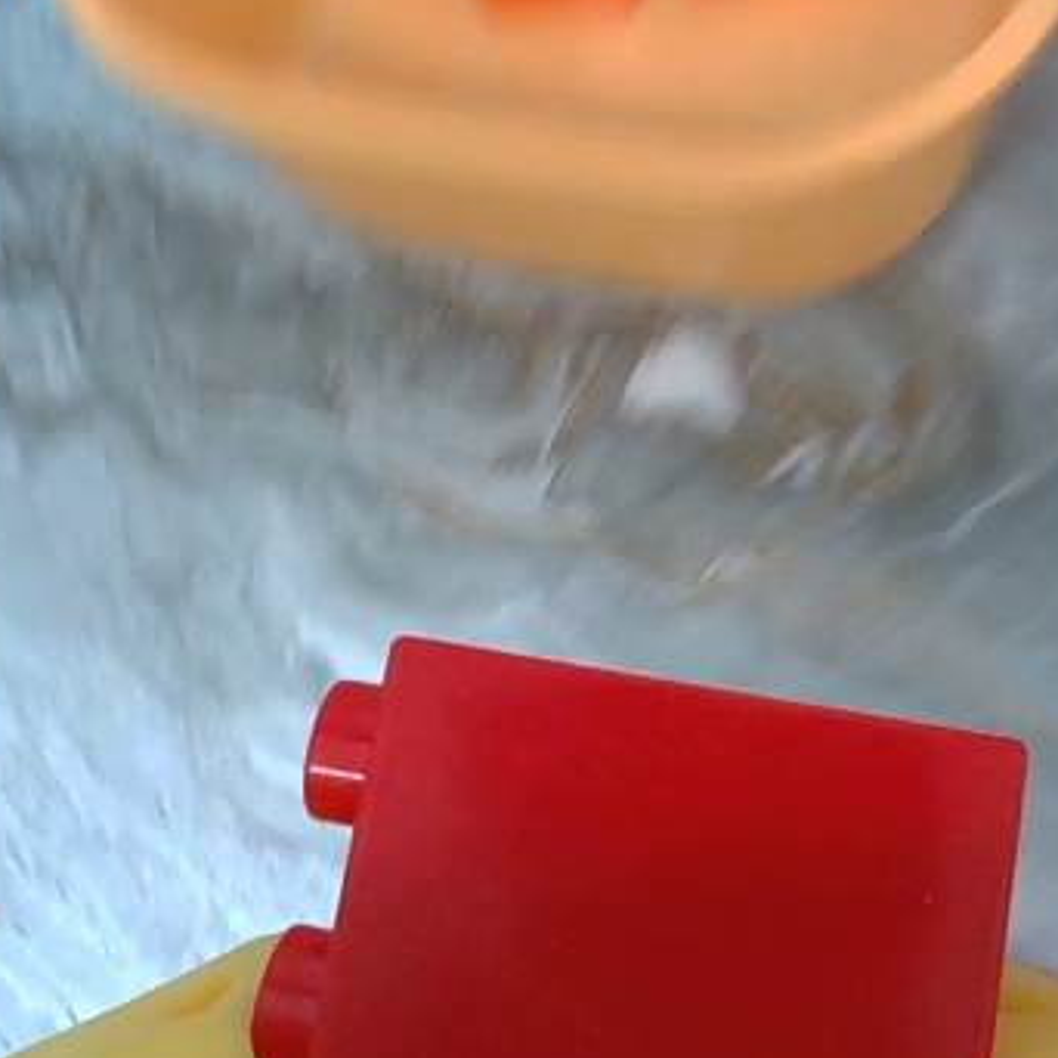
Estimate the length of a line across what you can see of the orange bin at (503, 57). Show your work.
Actual size ≈ 13.7 cm
Edge pixels: (103, 57), (1031, 57)
Size in the image = 1031 - 103 = 928 px
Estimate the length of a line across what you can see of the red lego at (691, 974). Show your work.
Actual size ≈ 3.6 cm
Edge pixels: (337, 915), (990, 1025)
Size in the image = sqrt((990 - 337)^2 + (1025 - 915)^2) = 662 px
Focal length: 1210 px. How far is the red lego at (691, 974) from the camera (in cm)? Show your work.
Depth = focal length * actual size / size in the image = 1210 * 3.6 / 662 = 6.6 cm
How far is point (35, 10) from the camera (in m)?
0.273
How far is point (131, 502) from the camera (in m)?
0.238
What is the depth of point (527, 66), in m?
0.242
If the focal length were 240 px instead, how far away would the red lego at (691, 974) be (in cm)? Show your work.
Depth = focal length * actual size / size in the image = 240 * 3.6 / 662 = 1.3 cm
